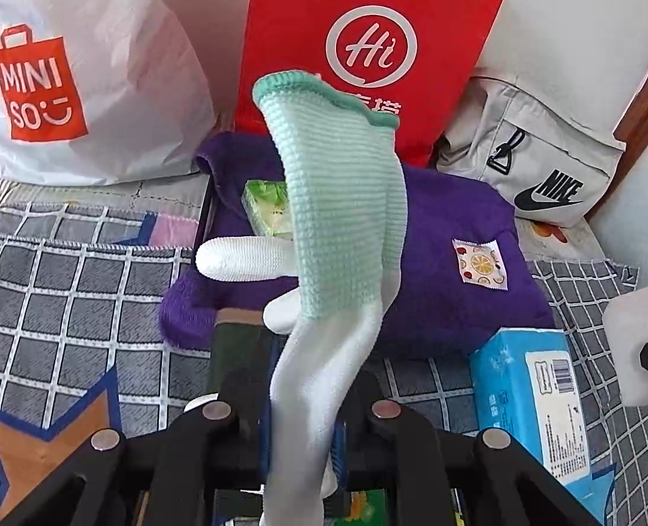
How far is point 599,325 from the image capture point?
1.284 ft

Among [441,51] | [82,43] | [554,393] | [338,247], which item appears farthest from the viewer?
[441,51]

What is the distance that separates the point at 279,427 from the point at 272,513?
0.027 m

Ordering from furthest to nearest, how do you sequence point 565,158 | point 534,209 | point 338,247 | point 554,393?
point 534,209 > point 565,158 > point 554,393 > point 338,247

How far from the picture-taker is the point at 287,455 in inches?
3.09

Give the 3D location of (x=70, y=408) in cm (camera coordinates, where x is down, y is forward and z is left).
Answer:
(10.2, 18.7, 16.9)

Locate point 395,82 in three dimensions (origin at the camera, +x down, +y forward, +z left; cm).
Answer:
(-17.3, 31.3, -7.1)

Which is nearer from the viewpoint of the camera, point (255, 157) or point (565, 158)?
point (255, 157)

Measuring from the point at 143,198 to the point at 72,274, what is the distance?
0.101 m

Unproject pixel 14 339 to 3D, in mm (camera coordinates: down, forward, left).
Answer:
(62, 195, 233)

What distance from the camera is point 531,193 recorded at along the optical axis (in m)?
0.418

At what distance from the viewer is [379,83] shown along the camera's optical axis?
31.4 cm

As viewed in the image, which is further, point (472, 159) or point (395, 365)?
point (472, 159)

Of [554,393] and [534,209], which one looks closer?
[554,393]

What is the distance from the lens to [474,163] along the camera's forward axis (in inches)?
16.28

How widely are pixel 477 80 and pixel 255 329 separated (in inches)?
14.64

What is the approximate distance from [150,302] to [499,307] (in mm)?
327

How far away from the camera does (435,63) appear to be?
0.298 m

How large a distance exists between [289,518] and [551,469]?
0.748 feet

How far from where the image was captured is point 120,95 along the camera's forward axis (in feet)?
0.683

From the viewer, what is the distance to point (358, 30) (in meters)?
0.268

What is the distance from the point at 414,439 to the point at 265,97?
0.081m

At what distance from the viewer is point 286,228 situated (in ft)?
0.954
